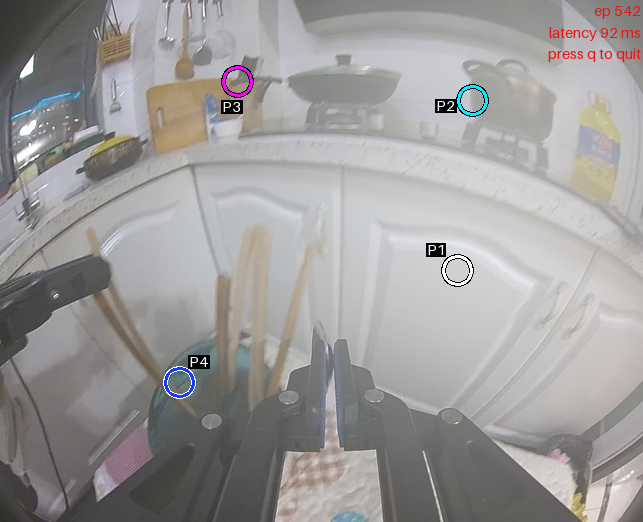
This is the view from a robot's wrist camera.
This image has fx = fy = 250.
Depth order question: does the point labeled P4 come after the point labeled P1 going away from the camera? no
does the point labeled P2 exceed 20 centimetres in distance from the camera yes
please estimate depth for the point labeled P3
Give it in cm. 55 centimetres
